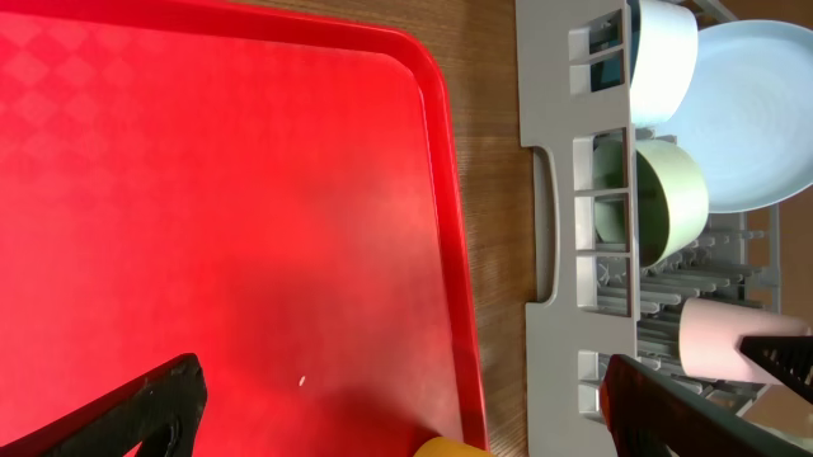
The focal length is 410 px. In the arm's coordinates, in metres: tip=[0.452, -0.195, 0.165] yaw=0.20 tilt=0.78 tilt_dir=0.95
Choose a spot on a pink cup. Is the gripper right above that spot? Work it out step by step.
Pink cup: pixel (715, 323)
Going straight down, the gripper lands at: (225, 297)
Gap right in the image ≈ 0.399 m
Gap up in the image ≈ -0.036 m
Image right, in the arm's axes = (cos(yaw), sin(yaw)) = (cos(0.20), sin(0.20)) = (0.980, 0.199)
Image up, in the arm's axes = (-sin(yaw), cos(yaw)) = (-0.199, 0.980)
Move = gap right × image right + gap up × image up = 0.399 × (0.980, 0.199) + (-0.036) × (-0.199, 0.980) = (0.398, 0.044) m
New position = tip + move = (0.452, -0.195) + (0.398, 0.044) = (0.850, -0.151) m
Length of the move = √(0.398² + 0.044²) = 0.400 m
Lined up (within 0.02 m)? 0.400 ≥ 0.02, so no
